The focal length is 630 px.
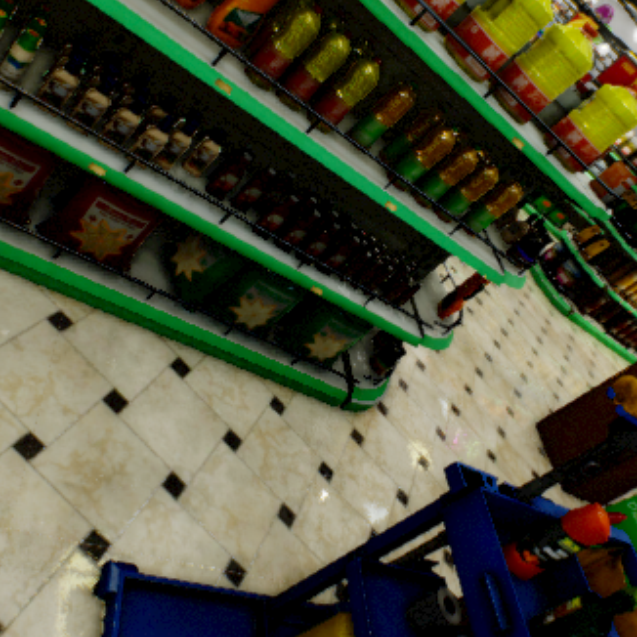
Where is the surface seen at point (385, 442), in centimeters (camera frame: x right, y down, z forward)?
(44, 77, 410)

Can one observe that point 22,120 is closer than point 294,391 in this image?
Yes

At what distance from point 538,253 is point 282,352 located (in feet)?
5.14

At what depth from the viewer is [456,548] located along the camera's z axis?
78.5 inches

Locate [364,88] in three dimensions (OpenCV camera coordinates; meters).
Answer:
(0.19, -0.95, 2.48)

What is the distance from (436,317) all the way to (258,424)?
1297 mm

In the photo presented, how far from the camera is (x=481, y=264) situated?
10.3ft

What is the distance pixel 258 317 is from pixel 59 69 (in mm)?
1553

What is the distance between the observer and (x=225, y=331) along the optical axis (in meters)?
3.38

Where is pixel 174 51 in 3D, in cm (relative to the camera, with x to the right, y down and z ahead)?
(-51, -95, 215)

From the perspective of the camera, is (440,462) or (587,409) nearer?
(440,462)

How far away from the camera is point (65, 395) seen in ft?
8.83

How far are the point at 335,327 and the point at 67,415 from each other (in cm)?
146

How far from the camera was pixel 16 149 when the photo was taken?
2506 mm

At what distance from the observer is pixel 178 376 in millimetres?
3188

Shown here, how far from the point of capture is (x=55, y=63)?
8.10ft

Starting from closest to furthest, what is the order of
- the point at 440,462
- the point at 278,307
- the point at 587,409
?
the point at 278,307 → the point at 440,462 → the point at 587,409

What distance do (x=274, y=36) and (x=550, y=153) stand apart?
1.32m

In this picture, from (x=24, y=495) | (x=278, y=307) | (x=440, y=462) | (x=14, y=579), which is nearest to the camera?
(x=14, y=579)

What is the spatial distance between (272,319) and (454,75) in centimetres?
166

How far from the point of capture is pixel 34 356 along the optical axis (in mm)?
2691

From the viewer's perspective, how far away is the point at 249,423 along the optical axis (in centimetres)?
334

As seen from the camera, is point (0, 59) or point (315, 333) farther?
point (315, 333)
